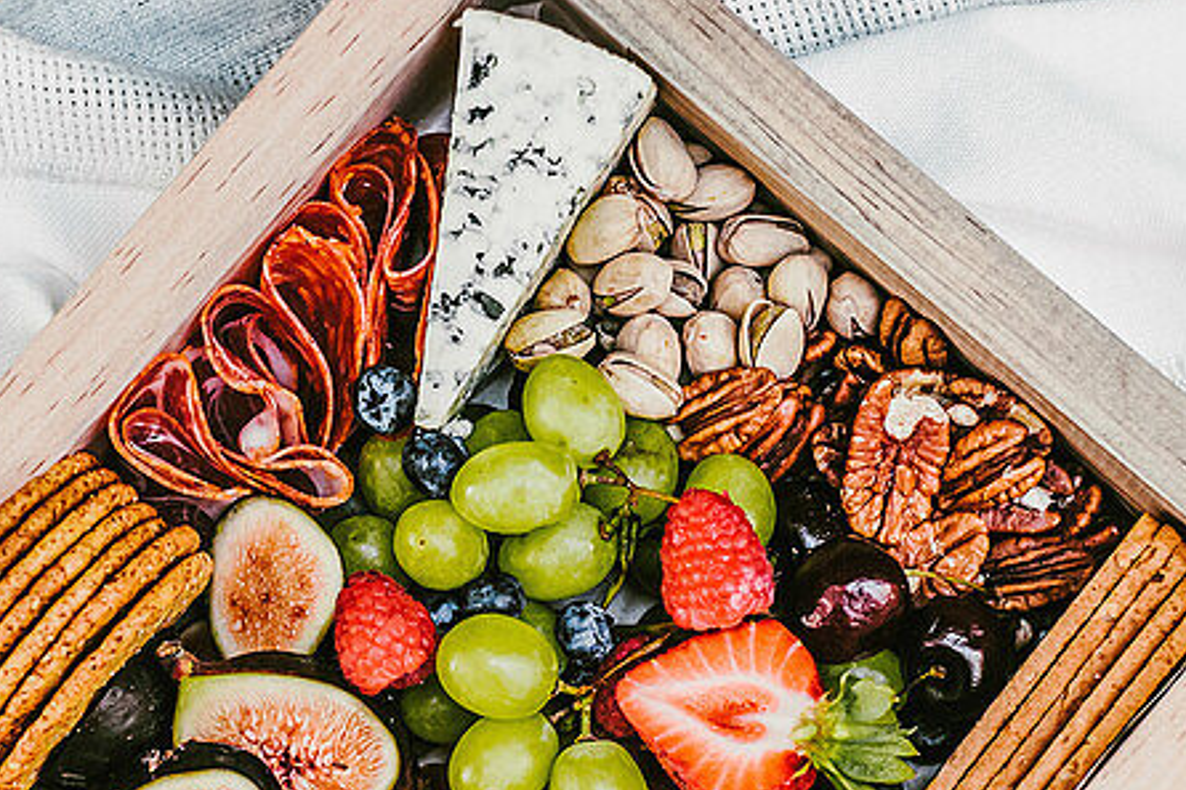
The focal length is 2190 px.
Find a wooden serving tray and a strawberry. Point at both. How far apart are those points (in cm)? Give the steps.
Wooden serving tray: pixel (857, 224), depth ≈ 36.4 cm
Strawberry: pixel (761, 722), depth ≈ 36.2 cm
Gap in the image plane ≈ 8.4 cm
Depth gap = 36.4 - 36.2 = 0.2 cm
Straight-line distance = √(gap in the image plane² + depth gap²) = √(8.4² + 0.2²) = 8.4 cm
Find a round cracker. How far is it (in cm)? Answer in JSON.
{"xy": [97, 674], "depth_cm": 35.3}
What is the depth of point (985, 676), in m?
0.369
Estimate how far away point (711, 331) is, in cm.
38.3
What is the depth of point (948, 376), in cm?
37.2
